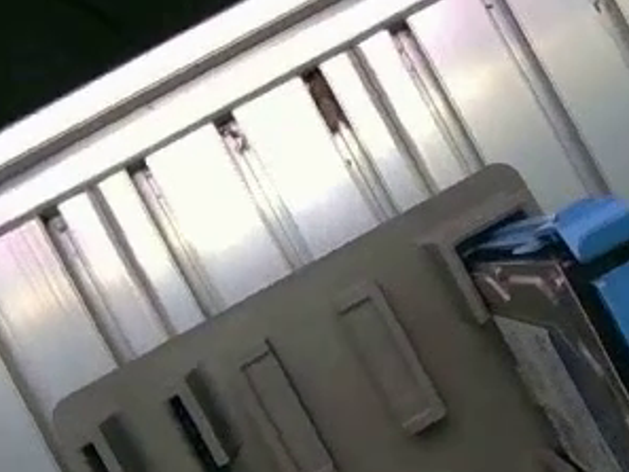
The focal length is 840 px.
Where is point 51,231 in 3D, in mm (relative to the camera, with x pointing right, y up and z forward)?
(-107, 2, 346)

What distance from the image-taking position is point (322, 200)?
13.21 inches

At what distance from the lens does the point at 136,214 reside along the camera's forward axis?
0.34m

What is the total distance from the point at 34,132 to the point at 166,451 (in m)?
0.14

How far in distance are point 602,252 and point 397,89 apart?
0.17 metres

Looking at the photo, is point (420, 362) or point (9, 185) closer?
point (420, 362)

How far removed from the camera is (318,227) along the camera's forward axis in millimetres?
335

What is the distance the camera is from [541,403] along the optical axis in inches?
11.46

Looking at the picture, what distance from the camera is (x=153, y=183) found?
13.50 inches

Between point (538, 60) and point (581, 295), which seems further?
point (538, 60)

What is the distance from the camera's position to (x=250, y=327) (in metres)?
0.33

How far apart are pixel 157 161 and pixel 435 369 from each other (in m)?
0.14

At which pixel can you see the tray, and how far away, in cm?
(308,339), 32.4 cm

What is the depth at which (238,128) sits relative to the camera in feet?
1.11

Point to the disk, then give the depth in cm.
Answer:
[581,360], 20.0 cm

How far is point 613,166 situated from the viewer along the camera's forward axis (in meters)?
0.33

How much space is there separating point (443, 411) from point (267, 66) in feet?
0.50

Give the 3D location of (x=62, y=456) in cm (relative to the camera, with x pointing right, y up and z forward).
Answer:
(-10.0, -8.7, 33.5)
